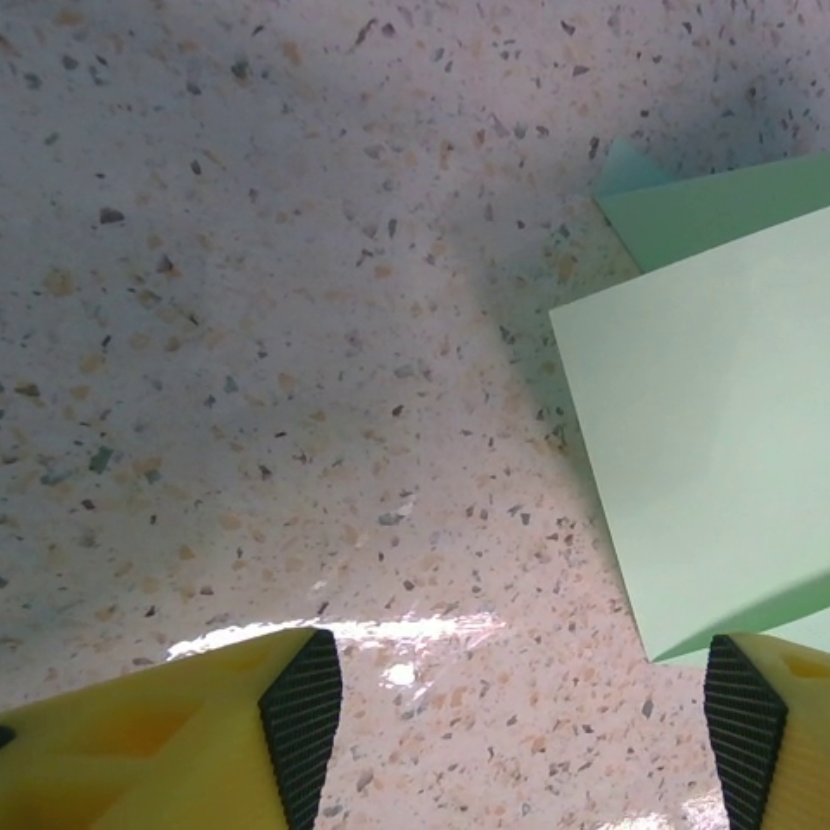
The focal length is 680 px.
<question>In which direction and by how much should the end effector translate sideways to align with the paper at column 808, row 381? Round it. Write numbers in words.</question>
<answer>Right five centimetres.</answer>
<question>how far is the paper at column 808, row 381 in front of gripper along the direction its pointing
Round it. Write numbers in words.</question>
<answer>Five centimetres.</answer>
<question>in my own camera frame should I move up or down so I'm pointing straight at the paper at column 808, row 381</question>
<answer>Up.</answer>
